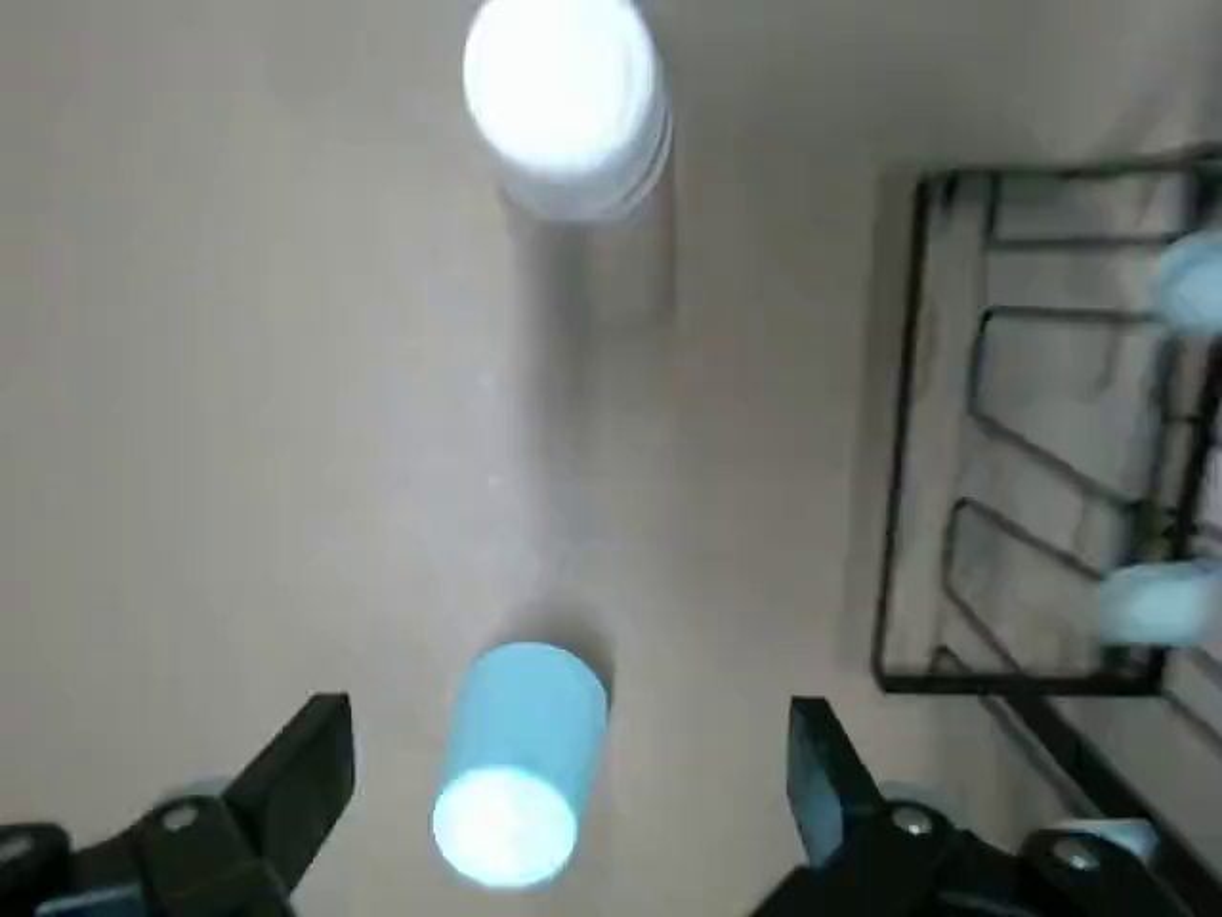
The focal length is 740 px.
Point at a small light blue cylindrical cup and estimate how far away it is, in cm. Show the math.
Pixel: (516, 755)
Edges: (444, 749), (594, 782)
Size in the image = sqrt((594 - 444)^2 + (782 - 749)^2) = 154 px
Actual size ≈ 6.4 cm
Distance = focal length * actual size / size in the image = 740 * 6.4 / 154 = 30.8 cm
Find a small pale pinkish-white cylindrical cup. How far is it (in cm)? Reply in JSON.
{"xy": [566, 92], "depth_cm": 21.9}
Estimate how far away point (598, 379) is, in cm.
32.2
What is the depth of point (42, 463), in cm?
33.7
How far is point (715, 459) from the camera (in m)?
0.329
